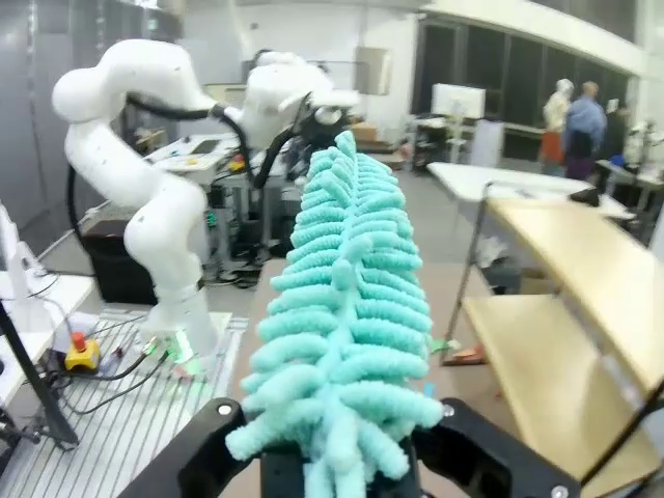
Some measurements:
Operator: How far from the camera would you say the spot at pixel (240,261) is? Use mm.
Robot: 2458 millimeters
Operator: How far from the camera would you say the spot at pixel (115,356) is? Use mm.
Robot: 816 millimeters
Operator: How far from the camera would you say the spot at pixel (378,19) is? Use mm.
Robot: 5038 millimeters
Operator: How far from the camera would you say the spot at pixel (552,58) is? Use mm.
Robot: 4894 millimeters
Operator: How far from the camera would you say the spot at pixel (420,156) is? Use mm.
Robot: 5184 millimeters
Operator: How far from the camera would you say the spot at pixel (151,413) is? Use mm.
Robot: 698 millimeters
